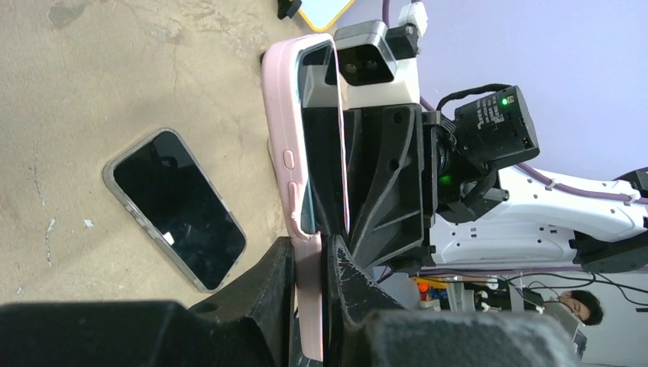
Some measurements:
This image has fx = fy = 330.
1. Does the pink case near (279, 115) appear closer to the camera than the spot at pixel (568, 92) in this picture?
Yes.
2. What is the depth value of the spot at pixel (202, 154) in centimeters? Roughly is fine.
33 centimeters.
3. Where along the depth axis is the spot at pixel (69, 174), counting from the camera in centimeters? Roughly is fine.
22 centimeters.
4. camera distance: the spot at pixel (159, 30) less than the spot at pixel (53, 40)?
No.
5. Of the spot at pixel (354, 252) and the spot at pixel (119, 251), which has the smaller depth?
The spot at pixel (354, 252).
6. Give an estimate of the distance between the spot at pixel (568, 92) and the pink case near (279, 115). In centimeters, please. Roughly is fine.
74 centimeters.
